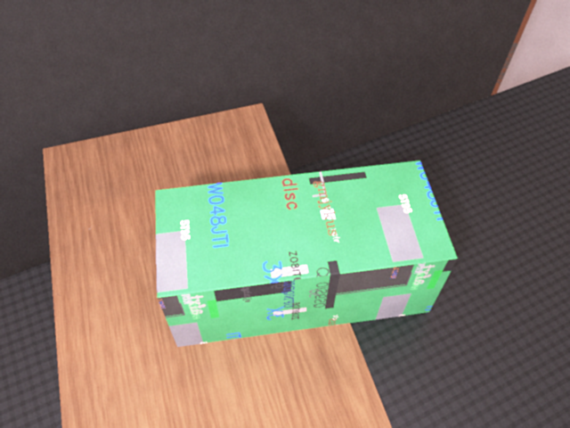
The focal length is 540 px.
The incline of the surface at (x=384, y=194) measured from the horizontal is 0 deg.
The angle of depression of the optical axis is 55 deg.
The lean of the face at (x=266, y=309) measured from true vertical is 0 deg.
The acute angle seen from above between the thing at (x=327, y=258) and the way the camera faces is 81 deg.
